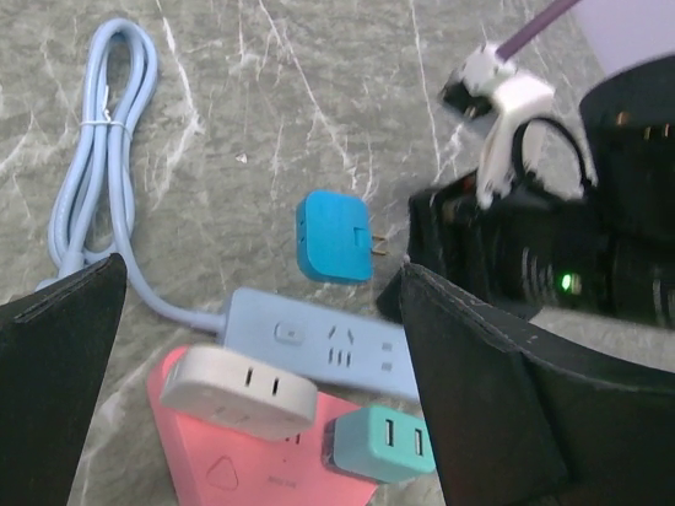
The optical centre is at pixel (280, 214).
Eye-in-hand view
what's the x/y/z offset of the plug from the fingertips in centimetres? camera axes: x right, y down, z forward (4.2, -0.2, 19.0)
Locate the strip in 3D relative to the camera. Output x, y, z in centimetres, where the axes are x right, y down, z forward. (2.6, 7.4, 28.0)
